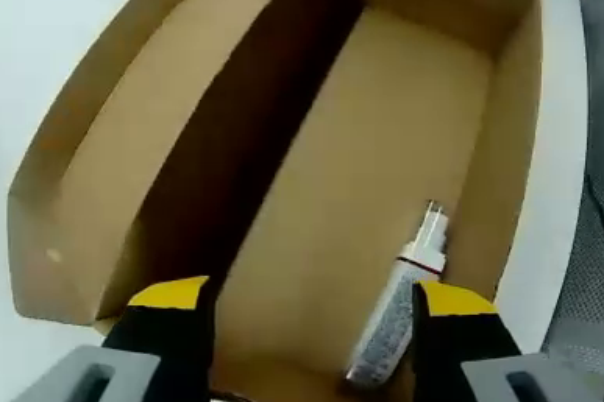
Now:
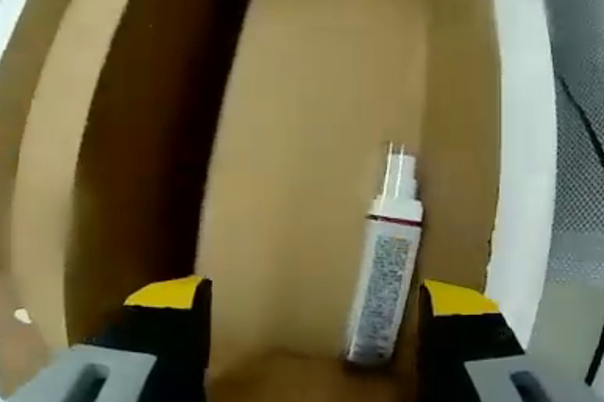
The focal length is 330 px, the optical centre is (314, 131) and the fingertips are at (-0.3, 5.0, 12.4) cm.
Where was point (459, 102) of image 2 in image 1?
[496, 178]
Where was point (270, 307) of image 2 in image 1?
[291, 325]
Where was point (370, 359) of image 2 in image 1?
[367, 381]
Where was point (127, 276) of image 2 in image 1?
[171, 263]
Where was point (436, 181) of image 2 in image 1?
[460, 241]
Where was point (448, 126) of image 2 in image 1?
[483, 197]
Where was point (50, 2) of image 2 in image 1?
[158, 0]
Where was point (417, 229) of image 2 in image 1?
[436, 277]
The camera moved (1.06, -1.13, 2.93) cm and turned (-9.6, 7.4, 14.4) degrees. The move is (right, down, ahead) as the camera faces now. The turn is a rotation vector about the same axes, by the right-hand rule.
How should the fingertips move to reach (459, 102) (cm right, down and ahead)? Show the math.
Match in image 1: (496, 178)
Lens distortion: too large to triangulate
Depth by eye ≈ 14.5 cm
Right of the camera ≈ 6.9 cm
Down from the camera ≈ -1.4 cm
From the fingertips = (right, down, depth) - fingertips = (6.9, -1.4, 14.5) - (-0.3, 5.0, 12.4) = (7.2, -6.4, 2.1) cm
If I closed now, would that point be between the fingertips? no
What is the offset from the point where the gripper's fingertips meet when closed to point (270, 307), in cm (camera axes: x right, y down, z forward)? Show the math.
Match in image 1: (291, 325)
Lens distortion: noticeable, but triangulation still works here
Without the rotation = (291, 325) rotated by (9.6, -7.4, -14.4) degrees = (291, 263)
Parallax in y = 263 - 307 = -44 px
Pixels from centre = 263 - 131 = 132 px
Depth = (focal length × move down - pixels from centre × move ahead) / parallax = (330 × (-1.13) - 132 × 2.93) / (-44) = (-372.9 - 386.76) / (-44) = -759.66 / (-44) = 17.3 cm
Right of the camera ≈ -2.6 cm
Down from the camera ≈ 10.4 cm
From the fingertips = (right, down, depth) - fingertips = (-2.6, 10.4, 17.3) - (-0.3, 5.0, 12.4) = (-2.3, 5.4, 4.9) cm
If I closed now, would that point be between the fingertips? no
